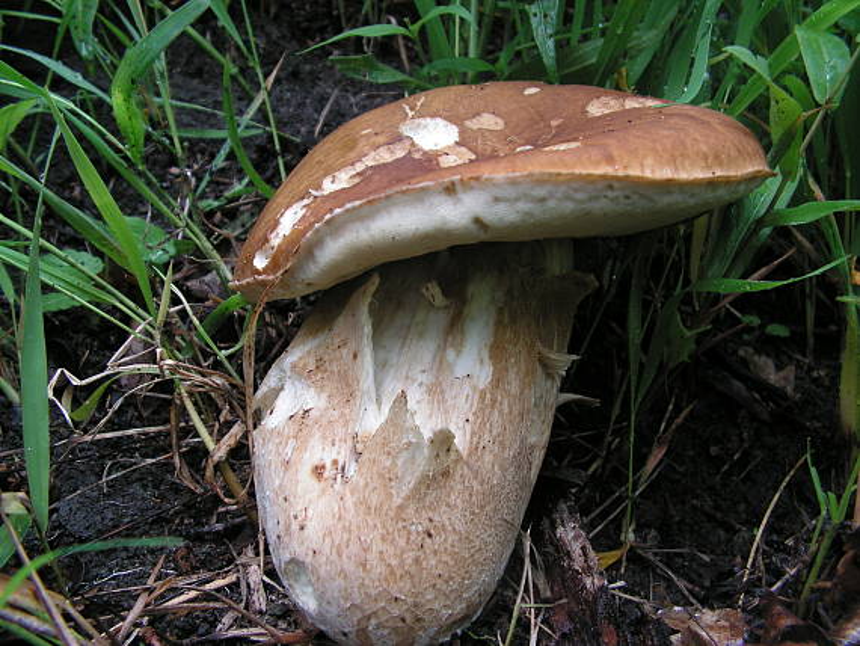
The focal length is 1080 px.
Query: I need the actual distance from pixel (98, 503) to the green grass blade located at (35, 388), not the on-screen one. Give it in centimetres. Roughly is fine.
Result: 6 cm
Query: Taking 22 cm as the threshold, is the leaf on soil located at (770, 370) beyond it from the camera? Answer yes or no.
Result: Yes
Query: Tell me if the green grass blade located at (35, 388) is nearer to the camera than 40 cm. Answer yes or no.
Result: Yes
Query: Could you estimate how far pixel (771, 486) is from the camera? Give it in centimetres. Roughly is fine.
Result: 34 cm
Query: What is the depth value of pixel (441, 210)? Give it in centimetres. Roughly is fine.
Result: 25 cm
